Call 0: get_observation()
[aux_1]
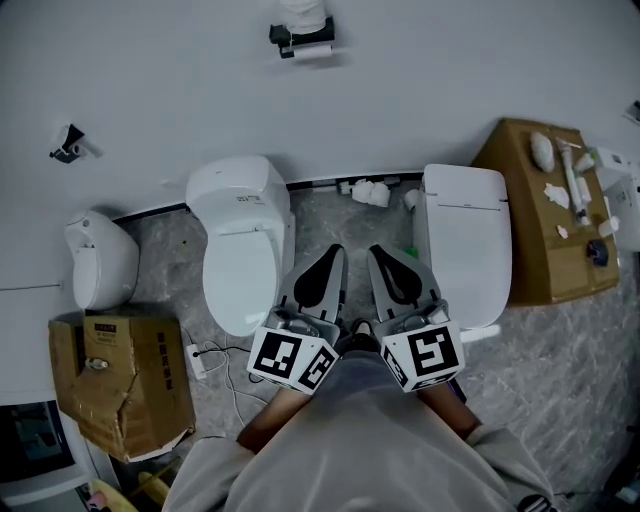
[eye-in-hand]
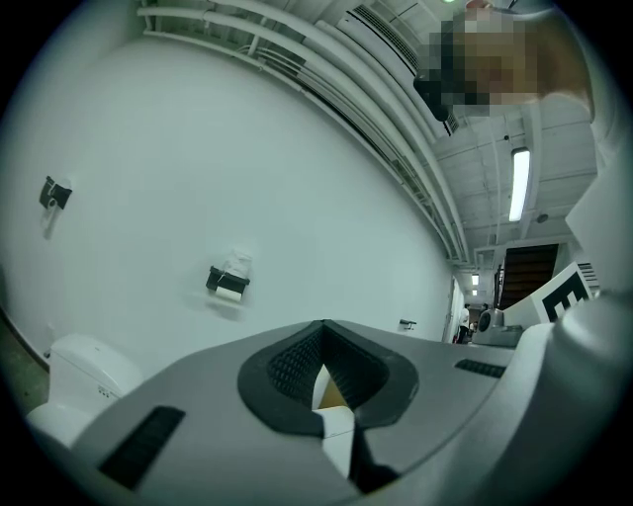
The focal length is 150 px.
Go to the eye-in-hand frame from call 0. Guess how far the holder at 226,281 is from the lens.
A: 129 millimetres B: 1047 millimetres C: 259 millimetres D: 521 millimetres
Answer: D
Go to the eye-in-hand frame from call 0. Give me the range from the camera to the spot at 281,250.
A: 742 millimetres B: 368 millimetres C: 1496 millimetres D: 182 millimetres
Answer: A
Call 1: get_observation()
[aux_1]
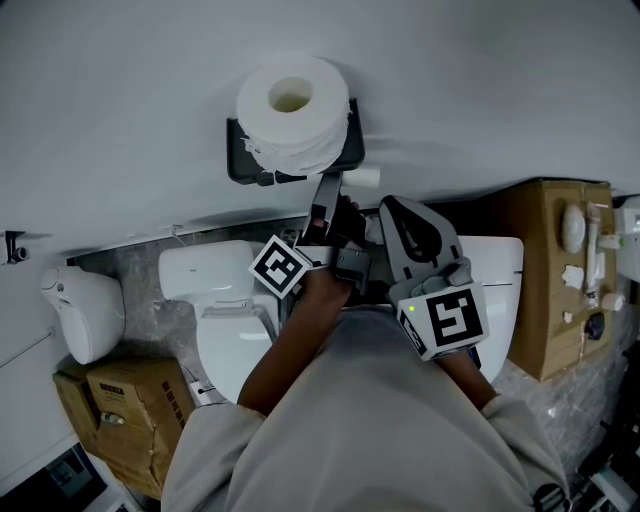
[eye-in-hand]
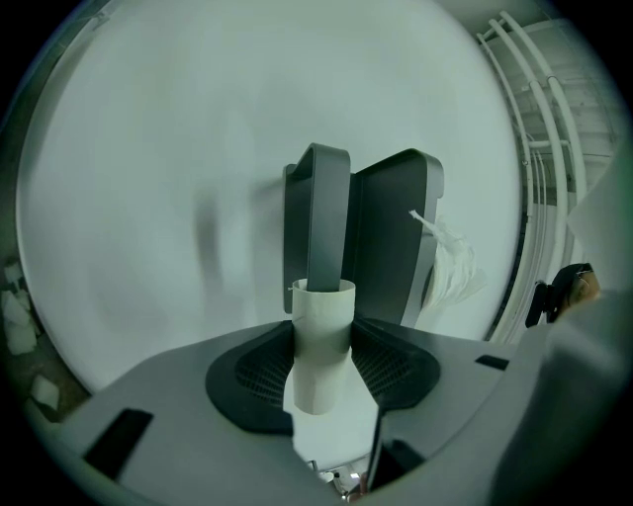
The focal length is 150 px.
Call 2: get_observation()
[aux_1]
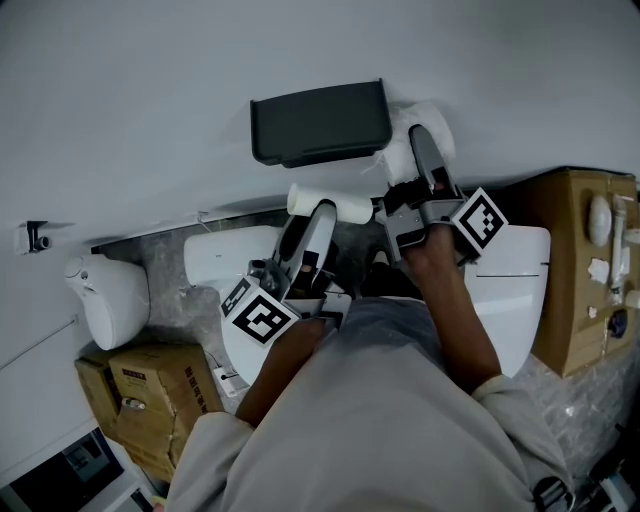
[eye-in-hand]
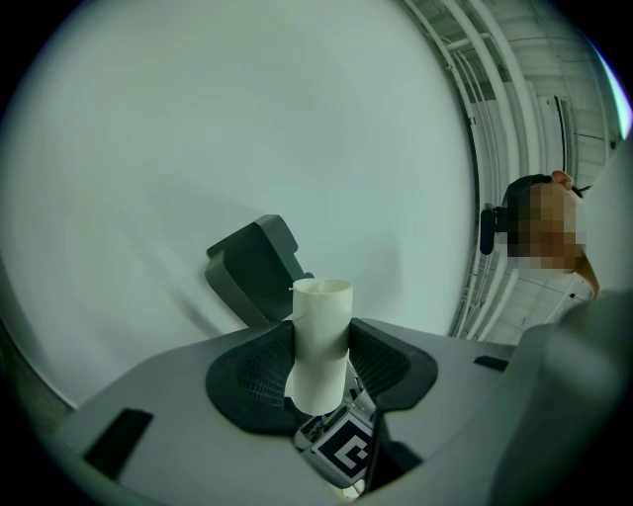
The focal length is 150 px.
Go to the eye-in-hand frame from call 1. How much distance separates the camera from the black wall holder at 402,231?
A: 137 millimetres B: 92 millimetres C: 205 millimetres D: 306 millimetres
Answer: B
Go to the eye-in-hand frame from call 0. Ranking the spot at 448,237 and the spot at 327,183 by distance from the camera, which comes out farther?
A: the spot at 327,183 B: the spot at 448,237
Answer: B
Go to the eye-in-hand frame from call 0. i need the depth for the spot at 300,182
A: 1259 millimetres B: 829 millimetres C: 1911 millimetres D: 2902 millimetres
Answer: B
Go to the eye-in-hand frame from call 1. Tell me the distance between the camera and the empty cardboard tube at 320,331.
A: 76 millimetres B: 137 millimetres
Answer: A
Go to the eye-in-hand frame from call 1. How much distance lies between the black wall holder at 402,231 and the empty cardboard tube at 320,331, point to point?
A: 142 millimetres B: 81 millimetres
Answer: B
